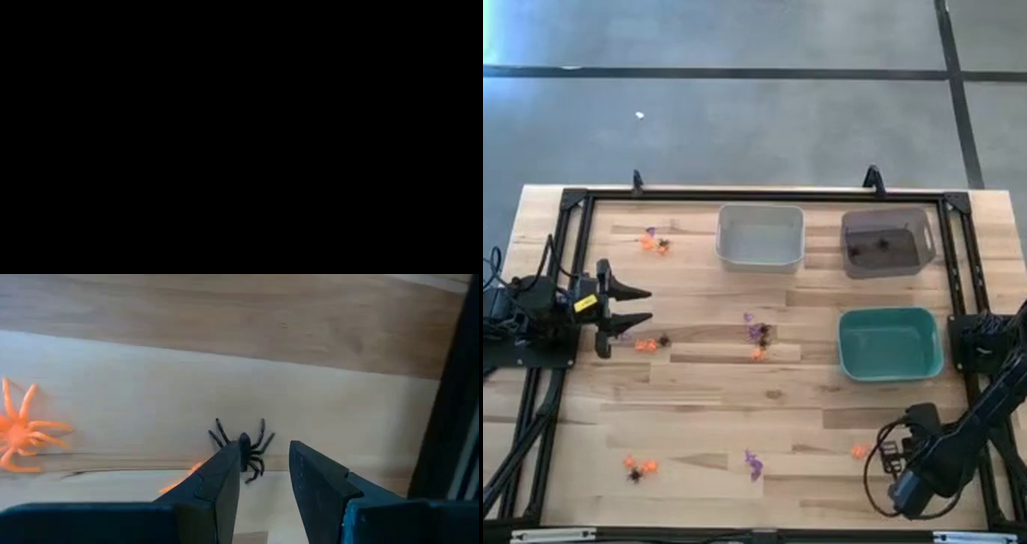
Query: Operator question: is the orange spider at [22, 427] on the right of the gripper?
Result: Nope
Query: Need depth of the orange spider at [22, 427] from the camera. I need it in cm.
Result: I'd say 8.7 cm.
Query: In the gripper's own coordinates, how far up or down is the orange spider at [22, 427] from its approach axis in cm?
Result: Looks like 1.9 cm up.
